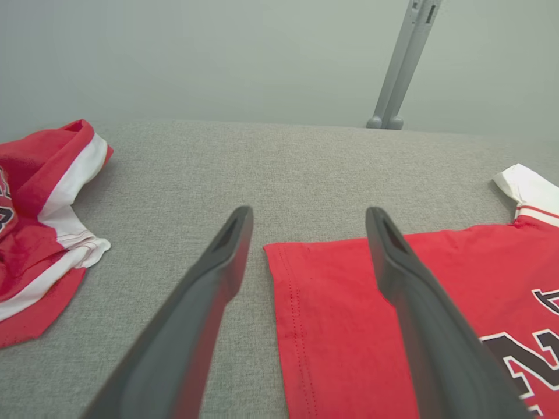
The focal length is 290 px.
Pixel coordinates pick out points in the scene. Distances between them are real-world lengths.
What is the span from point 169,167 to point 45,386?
21.1 cm

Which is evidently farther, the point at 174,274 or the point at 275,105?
the point at 275,105

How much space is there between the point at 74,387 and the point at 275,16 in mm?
636

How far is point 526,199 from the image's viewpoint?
0.29 meters

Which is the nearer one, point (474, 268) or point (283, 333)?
point (283, 333)

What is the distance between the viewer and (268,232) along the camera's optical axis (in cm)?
26.3

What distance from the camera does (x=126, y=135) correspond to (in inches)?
14.42

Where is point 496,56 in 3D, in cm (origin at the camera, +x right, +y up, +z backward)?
(53.2, 37.5, -62.9)

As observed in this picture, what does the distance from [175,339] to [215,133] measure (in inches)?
13.89

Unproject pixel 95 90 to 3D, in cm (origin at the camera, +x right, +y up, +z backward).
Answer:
(-40.8, 26.6, -63.9)

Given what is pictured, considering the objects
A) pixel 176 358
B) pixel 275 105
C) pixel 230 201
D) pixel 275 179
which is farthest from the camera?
pixel 275 105

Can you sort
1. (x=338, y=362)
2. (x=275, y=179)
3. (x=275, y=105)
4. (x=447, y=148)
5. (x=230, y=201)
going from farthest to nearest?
(x=275, y=105), (x=447, y=148), (x=275, y=179), (x=230, y=201), (x=338, y=362)

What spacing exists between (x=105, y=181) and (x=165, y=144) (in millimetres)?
83

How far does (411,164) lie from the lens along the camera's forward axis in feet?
1.17

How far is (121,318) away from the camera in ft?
0.68

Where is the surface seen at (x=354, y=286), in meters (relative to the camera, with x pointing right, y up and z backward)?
(0.061, -0.061, -0.225)

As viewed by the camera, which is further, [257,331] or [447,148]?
[447,148]

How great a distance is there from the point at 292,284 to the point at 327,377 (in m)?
0.07

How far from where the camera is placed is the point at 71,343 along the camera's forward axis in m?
0.20

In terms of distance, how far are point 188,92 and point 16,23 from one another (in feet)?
1.10

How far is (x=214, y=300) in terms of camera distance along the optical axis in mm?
75

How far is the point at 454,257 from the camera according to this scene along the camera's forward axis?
0.25m

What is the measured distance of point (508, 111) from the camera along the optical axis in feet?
2.42
